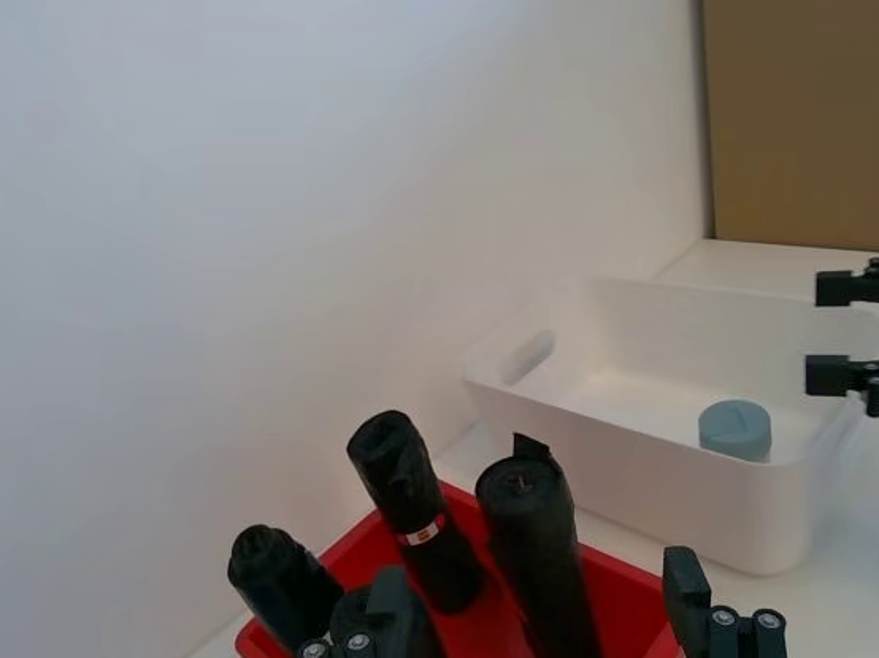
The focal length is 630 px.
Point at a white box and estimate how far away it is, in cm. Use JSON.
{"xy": [608, 371], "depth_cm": 65.9}
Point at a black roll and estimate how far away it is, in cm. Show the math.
Position in the image: (524, 492)
Opposite edges: (503, 574), (580, 555)
Size in pixels = √((580 - 503)² + (574 - 555)²) = 79 px
True size ≈ 4.1 cm
Distance = focal length × true size / size in pixels = 630 × 4.1 / 79 = 32.7 cm
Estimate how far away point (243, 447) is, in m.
0.475
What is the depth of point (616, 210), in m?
0.764
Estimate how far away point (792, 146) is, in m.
0.783
